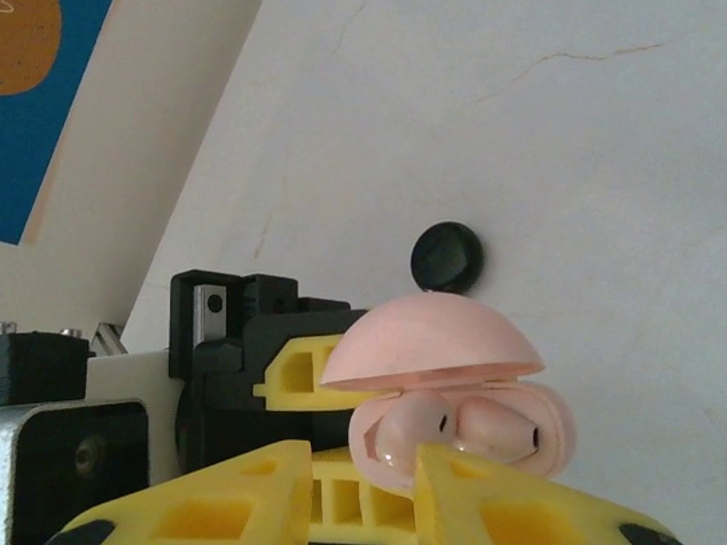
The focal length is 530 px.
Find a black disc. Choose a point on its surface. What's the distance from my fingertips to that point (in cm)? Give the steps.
Where the fingertips would meet: at (363, 465), depth ≈ 9.4 cm
Black disc: at (446, 263), depth ≈ 32.7 cm
Ahead = object depth - fingertip depth = 32.7 - 9.4 = 23.3 cm
Right of the fingertips ≈ 5.5 cm
Down from the fingertips ≈ -4.2 cm
Straight-line distance = sqrt(ahead^2 + right^2 + down^2) = sqrt(23.3^2 + 5.5^2 + (-4.2)^2) = 24.3 cm
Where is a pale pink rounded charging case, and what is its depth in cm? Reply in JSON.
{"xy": [443, 358], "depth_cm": 9.6}
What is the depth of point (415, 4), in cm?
42.9
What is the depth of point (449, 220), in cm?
35.6
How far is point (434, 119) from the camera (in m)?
0.386
